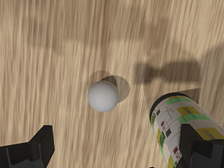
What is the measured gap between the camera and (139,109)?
0.281m

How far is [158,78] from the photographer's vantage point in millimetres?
269

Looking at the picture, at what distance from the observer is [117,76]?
270 mm

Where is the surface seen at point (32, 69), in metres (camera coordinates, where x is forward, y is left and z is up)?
(0.270, 0.104, 0.019)

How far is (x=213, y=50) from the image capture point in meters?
0.258

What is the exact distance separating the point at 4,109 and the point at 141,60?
19.8 cm

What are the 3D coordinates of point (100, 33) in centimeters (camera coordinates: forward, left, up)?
(25.6, 1.4, 6.4)

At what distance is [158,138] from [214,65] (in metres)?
0.127

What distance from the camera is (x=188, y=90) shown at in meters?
0.272

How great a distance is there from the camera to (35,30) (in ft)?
0.844

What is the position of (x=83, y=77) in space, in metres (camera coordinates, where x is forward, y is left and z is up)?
(0.271, 0.037, 0.008)

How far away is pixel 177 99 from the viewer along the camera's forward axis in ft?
0.809

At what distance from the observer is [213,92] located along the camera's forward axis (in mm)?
272

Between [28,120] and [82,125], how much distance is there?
2.96 inches

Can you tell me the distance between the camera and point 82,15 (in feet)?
0.823

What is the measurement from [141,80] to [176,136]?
0.104 meters

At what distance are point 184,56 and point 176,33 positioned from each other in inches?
1.25

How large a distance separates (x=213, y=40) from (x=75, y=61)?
180 millimetres
